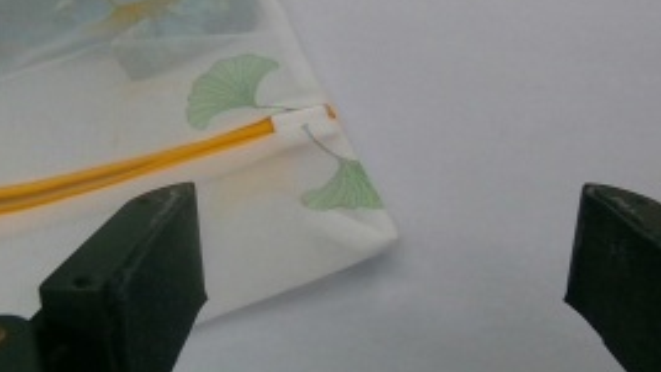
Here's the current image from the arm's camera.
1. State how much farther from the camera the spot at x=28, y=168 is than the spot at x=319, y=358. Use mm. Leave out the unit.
76
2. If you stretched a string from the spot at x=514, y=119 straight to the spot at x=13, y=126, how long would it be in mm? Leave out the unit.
237
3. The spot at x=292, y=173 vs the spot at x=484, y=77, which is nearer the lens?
spot at x=292, y=173
